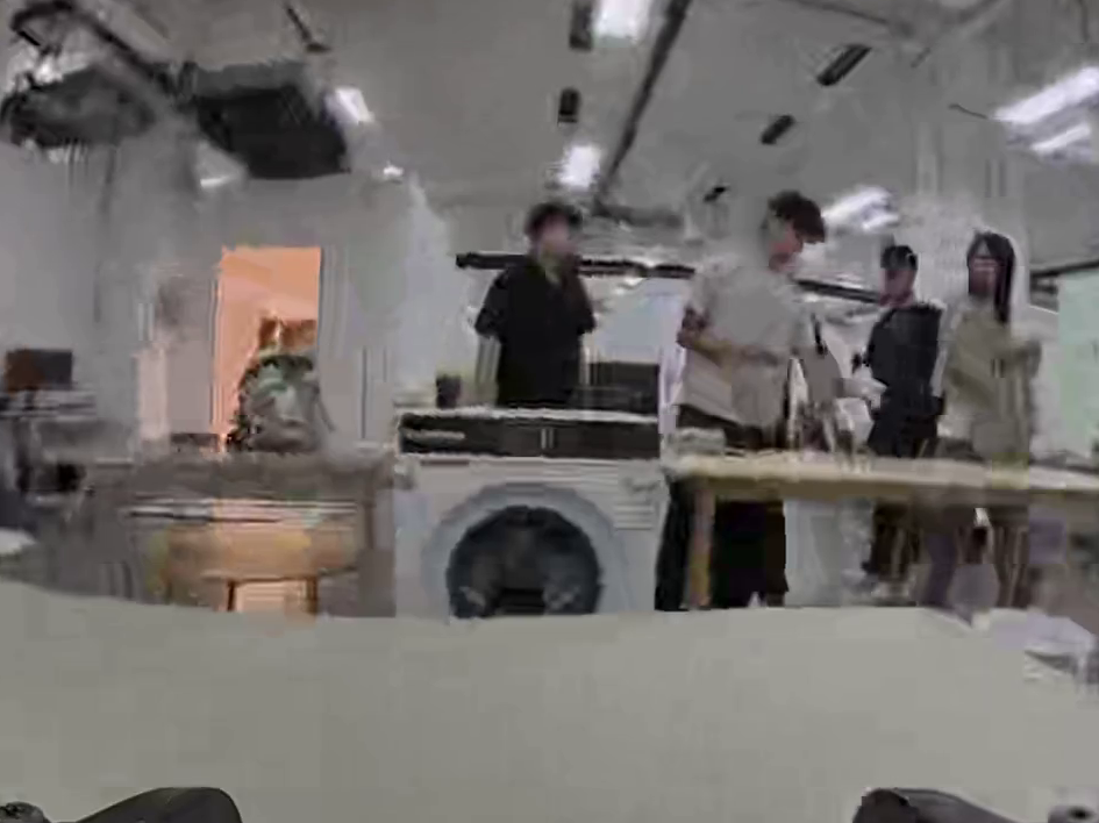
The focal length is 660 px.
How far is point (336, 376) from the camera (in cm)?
617.7
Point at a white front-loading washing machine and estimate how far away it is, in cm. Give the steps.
Position in the image: (526, 510)
Opposite edges: (395, 513), (662, 513)
Size in the image = 662 - 395 = 267 px
Physical size ≈ 58.3 cm
Distance = focal length × physical size / size in the image = 660 × 58.3 / 267 = 144.1 cm
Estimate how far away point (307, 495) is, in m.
1.531
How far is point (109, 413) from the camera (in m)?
5.211
